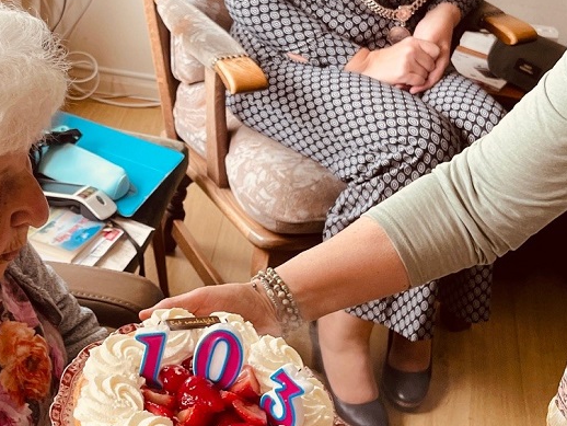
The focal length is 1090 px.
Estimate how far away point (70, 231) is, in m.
1.934
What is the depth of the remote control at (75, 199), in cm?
202.0
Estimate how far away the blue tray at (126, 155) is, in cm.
222.3
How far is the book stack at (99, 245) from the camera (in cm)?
193.4
